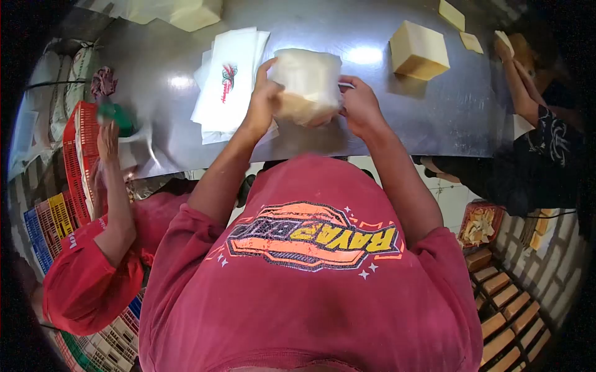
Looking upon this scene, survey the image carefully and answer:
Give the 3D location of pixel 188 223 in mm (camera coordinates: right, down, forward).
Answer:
(-177, 51, 263)

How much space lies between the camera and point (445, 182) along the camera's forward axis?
4.068ft

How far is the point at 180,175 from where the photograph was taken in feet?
4.26

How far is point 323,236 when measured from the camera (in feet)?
0.65

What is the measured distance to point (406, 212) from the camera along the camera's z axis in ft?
0.85

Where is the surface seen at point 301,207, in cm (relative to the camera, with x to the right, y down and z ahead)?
(0.1, 1.8, 22.8)

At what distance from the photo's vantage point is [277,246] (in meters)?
0.18

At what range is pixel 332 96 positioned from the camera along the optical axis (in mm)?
308

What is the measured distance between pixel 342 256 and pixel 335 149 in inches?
13.84

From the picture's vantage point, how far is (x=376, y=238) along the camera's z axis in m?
0.20

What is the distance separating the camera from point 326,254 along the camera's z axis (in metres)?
0.18

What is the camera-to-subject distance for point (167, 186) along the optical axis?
76.4cm

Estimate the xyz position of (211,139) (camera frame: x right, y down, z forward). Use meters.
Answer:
(-0.240, -0.141, 0.464)
